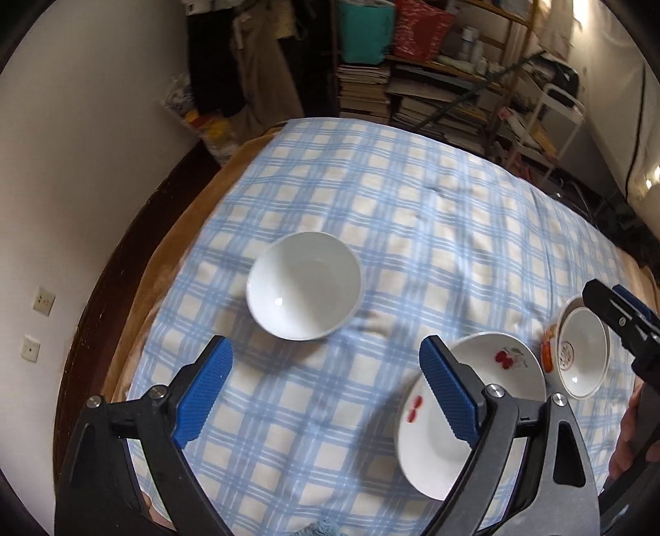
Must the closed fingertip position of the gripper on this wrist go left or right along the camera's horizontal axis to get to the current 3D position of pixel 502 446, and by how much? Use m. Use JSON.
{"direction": "right", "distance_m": 0.046}

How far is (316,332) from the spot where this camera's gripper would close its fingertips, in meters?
0.12

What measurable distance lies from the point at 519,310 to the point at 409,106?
0.90m

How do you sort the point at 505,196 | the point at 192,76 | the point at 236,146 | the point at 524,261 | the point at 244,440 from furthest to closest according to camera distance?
the point at 236,146
the point at 192,76
the point at 505,196
the point at 524,261
the point at 244,440

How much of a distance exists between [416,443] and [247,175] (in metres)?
0.45

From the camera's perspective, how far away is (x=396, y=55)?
635mm

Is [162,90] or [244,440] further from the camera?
[162,90]

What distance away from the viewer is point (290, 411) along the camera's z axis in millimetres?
223

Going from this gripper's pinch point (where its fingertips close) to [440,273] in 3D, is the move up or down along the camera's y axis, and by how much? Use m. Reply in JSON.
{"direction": "up", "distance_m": 0.029}

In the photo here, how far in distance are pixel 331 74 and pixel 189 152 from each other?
0.70 meters

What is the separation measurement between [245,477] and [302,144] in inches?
19.73

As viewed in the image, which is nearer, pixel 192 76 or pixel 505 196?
pixel 505 196

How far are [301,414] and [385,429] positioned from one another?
0.09m

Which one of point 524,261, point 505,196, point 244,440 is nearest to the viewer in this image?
point 244,440

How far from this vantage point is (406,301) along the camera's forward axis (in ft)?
0.87

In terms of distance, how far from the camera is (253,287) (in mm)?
243

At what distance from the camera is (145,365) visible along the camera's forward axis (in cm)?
25.2

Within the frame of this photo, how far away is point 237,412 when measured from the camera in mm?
218

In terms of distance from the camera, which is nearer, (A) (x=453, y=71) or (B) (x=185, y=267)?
(B) (x=185, y=267)

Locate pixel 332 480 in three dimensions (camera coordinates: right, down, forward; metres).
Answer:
(0.006, 0.214, 0.192)

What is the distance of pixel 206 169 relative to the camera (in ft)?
3.45

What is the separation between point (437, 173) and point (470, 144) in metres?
0.76

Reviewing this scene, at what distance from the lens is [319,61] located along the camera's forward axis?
77.0 centimetres

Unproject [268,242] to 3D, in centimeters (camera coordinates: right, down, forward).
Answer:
(-7.4, -3.3, 31.7)

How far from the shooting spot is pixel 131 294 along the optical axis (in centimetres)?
81.3

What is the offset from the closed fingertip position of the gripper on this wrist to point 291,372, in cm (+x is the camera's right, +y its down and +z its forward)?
(-3.6, 7.0, 10.9)

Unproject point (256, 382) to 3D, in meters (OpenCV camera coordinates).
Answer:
(-0.071, 0.116, 0.235)
